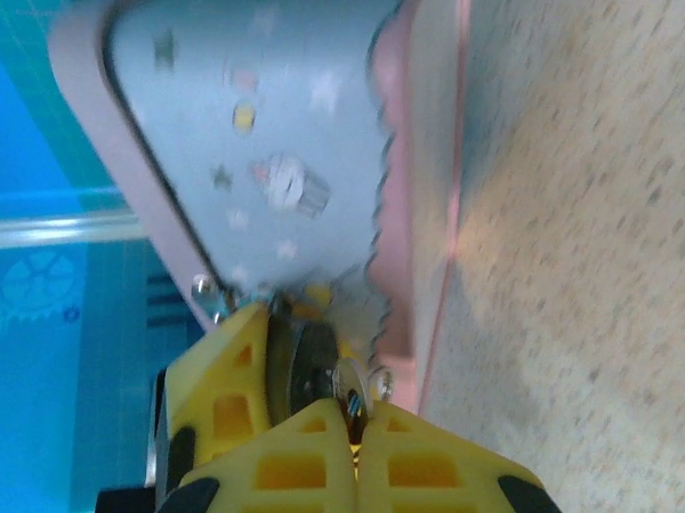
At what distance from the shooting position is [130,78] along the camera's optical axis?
0.304 ft

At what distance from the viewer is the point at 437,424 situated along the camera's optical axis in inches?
12.51

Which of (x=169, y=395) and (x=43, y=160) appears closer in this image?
(x=169, y=395)

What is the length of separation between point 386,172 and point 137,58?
2.19 inches

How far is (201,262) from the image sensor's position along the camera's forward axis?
0.438ft

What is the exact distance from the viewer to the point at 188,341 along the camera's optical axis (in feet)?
2.595

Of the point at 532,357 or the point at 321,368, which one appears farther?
the point at 532,357

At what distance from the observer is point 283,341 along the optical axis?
11.6cm

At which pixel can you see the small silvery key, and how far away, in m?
[355, 397], 0.092 m

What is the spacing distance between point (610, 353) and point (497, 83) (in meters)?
0.129

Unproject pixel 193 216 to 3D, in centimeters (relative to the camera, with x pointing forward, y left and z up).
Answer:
(11.9, 3.9, 1.1)

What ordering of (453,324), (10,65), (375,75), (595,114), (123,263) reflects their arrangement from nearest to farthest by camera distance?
(375,75) → (595,114) → (453,324) → (10,65) → (123,263)

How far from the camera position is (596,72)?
5.96 inches

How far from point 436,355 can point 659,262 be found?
18.9 cm

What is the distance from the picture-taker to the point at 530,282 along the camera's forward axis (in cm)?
19.9

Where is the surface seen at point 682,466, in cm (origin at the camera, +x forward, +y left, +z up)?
(13.3, -10.4, -6.5)

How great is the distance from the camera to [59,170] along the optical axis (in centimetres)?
75.4

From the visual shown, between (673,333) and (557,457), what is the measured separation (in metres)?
0.087
